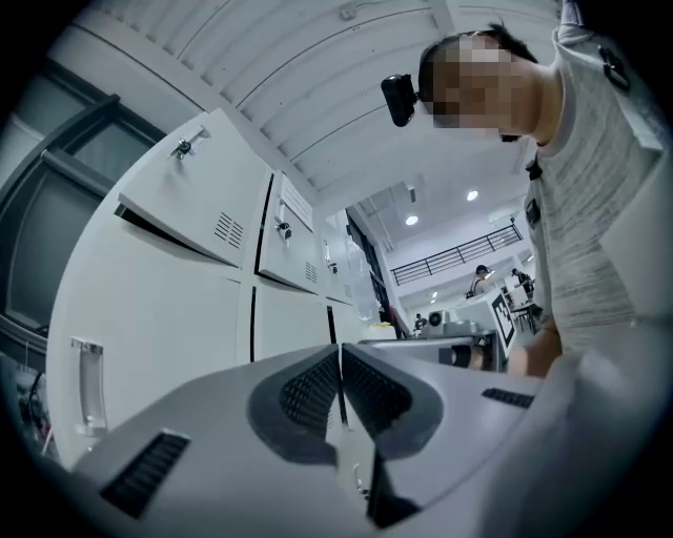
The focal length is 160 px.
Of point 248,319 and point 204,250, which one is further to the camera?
point 248,319

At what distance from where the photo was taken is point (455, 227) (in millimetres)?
5270

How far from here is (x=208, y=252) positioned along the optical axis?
0.790 ft

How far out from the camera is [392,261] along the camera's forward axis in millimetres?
6195

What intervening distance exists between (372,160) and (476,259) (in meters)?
5.951

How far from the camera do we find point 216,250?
0.833ft

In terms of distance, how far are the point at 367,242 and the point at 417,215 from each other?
2010 millimetres

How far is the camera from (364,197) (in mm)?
1633

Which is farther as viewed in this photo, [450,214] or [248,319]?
[450,214]

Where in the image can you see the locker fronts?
(159,285)

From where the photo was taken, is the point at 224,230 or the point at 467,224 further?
the point at 467,224

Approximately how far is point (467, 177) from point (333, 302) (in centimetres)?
566.7

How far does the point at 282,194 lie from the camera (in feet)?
1.572

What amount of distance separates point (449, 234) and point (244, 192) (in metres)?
6.872

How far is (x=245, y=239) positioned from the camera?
1.101 feet

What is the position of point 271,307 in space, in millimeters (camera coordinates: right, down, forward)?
(-143, 85, 328)

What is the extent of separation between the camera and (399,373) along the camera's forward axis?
0.065 meters

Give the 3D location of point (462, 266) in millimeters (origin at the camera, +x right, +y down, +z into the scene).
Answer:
(4664, -81, 5046)
